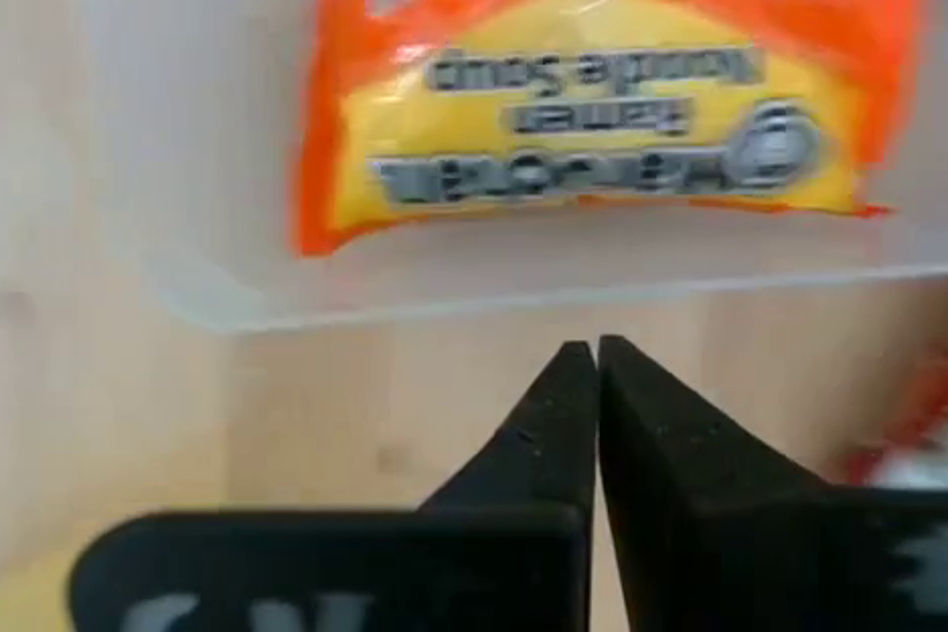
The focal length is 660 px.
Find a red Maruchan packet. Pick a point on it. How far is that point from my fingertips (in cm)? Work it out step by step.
Where the fingertips would meet: at (589, 381), depth ≈ 10.9 cm
Red Maruchan packet: at (588, 53), depth ≈ 13.5 cm
Ahead = object depth - fingertip depth = 13.5 - 10.9 = 2.6 cm
Right of the fingertips ≈ 0.2 cm
Down from the fingertips ≈ -6.3 cm
Total distance = √(ahead² + right² + down²) = √(2.6² + 0.2² + (-6.3)²) = 6.8 cm
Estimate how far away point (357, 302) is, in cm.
19.0
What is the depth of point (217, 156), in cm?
18.3
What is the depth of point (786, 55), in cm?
13.9
